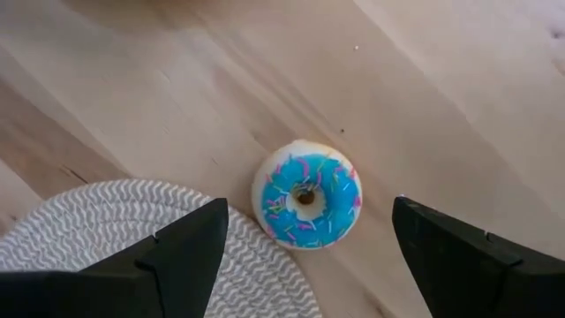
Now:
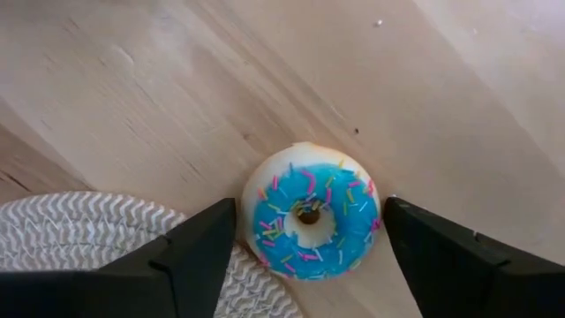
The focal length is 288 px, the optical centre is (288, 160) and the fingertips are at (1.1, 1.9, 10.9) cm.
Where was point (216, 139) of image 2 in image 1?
[233, 138]
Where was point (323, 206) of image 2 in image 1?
[316, 187]
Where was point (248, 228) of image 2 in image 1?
[258, 205]
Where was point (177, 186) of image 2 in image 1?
[203, 174]
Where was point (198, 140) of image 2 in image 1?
[218, 138]
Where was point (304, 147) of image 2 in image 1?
[300, 143]
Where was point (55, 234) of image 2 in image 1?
[109, 212]
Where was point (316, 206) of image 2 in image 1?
[311, 187]
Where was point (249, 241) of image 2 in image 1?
[258, 216]
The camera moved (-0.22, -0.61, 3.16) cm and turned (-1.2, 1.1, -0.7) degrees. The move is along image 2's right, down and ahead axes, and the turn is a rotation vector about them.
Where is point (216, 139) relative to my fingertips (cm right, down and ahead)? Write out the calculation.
Match in image 1: (233, 138)
Lens distortion: small
With the camera's turn undone = (233, 138) rotated by (1.2, -1.1, 0.7) degrees = (227, 131)
Shift in x = 227 - 216 = 11 px
Pixels from centre = 227 - 288 = -61 px
Depth = (focal length * move right - pixels from centre * move ahead) / shift = (288 * (-0.22) - (-61) * 3.16) / 11 = (-63.36 - (-192.76)) / 11 = 129.4 / 11 = 11.8 cm
Right of the camera = (x - centre x) * depth / focal length = (216 - 288) * 11.8 / 288 = -3.0 cm
Down from the camera = (y - centre y) * depth / focal length = (139 - 160) * 11.8 / 288 = -0.9 cm
From the fingertips = (right, down, depth) - fingertips = (-3.0, -0.9, 11.8) - (1.1, 1.9, 10.9) = (-4.1, -2.8, 0.9) cm
Would closing now pinch that exact spot? no
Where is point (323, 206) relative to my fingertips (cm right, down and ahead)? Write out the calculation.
Match in image 1: (316, 187)
Lens distortion: small
With the camera's turn undone = (316, 187) rotated by (1.2, -1.1, 0.7) degrees = (310, 181)
Shift in y = 181 - 206 = -25 px
Pixels from centre = 181 - 160 = 21 px
Depth = (focal length * move down - pixels from centre * move ahead) / shift = (288 * (-0.61) - 21 * 3.16) / (-25) = (-175.68 - 66.36) / (-25) = -242.04 / (-25) = 9.7 cm
Right of the camera = (x - centre x) * depth / focal length = (323 - 288) * 9.7 / 288 = 1.2 cm
Down from the camera = (y - centre y) * depth / focal length = (206 - 160) * 9.7 / 288 = 1.5 cm
From the fingertips = (right, down, depth) - fingertips = (1.2, 1.5, 9.7) - (1.1, 1.9, 10.9) = (0.1, -0.4, -1.2) cm
Would closing now pinch that exact spot? yes
